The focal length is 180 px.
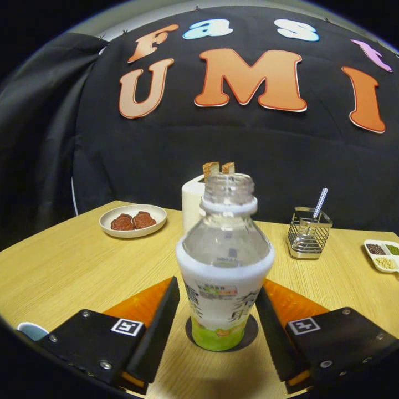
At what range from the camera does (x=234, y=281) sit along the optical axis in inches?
2.98

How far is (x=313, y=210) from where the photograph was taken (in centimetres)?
34.6

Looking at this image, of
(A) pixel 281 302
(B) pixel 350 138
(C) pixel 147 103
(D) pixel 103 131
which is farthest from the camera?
(D) pixel 103 131

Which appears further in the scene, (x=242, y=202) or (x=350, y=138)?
(x=350, y=138)

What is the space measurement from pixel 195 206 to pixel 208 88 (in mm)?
448

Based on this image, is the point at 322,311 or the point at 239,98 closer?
the point at 322,311

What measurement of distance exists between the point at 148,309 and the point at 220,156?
494mm

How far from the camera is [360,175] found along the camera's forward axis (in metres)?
0.375

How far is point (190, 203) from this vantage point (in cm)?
28.6

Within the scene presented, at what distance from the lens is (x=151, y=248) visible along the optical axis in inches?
13.91

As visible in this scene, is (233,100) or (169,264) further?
(233,100)

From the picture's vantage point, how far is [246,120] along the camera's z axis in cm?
45.9

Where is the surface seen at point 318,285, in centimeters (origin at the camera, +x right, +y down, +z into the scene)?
(18.9, 15.9, 21.6)

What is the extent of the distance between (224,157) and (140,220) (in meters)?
0.311

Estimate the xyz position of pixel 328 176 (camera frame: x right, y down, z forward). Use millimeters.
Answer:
(362, -80, 416)

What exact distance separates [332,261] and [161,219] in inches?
16.84

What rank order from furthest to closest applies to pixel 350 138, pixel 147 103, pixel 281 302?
pixel 147 103 → pixel 350 138 → pixel 281 302

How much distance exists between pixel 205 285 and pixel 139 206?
19.29 inches

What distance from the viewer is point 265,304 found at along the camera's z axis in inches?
3.69

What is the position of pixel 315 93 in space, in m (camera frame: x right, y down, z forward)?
(0.322, -0.361, 0.353)

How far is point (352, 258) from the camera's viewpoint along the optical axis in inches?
10.55

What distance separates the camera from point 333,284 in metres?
0.209

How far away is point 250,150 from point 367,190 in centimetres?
40.2
